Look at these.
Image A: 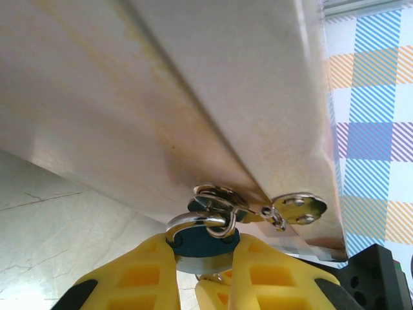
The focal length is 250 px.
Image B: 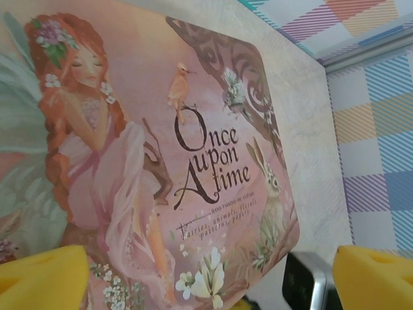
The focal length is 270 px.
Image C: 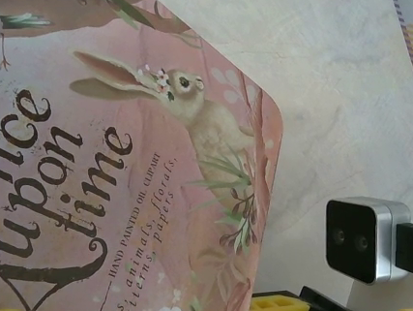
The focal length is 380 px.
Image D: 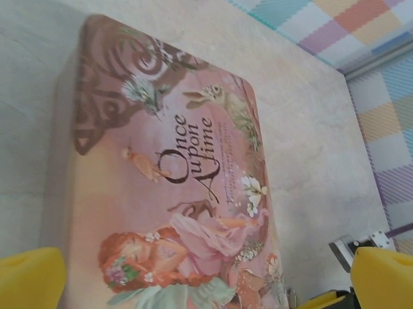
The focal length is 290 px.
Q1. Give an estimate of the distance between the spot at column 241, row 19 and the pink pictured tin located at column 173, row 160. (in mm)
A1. About 406 millimeters.

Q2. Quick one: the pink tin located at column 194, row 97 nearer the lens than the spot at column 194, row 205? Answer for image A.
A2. Yes.

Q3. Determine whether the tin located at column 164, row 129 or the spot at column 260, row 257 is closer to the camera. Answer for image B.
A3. The tin located at column 164, row 129.

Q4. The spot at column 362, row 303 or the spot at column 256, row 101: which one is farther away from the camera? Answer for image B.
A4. The spot at column 256, row 101.

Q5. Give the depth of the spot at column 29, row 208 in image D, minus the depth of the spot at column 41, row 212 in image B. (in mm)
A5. 118 millimeters.

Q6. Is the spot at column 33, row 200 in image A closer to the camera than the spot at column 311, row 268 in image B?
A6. Yes.

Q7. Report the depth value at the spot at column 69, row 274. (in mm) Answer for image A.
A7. About 124 millimeters.

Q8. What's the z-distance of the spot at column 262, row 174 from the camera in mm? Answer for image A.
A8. About 62 millimeters.

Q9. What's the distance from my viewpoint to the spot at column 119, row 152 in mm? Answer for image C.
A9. About 126 millimeters.

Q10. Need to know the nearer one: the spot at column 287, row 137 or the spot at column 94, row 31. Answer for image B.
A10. The spot at column 94, row 31.

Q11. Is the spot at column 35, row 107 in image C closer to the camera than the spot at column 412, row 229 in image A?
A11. Yes.

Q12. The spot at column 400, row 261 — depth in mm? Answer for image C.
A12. About 182 millimeters.

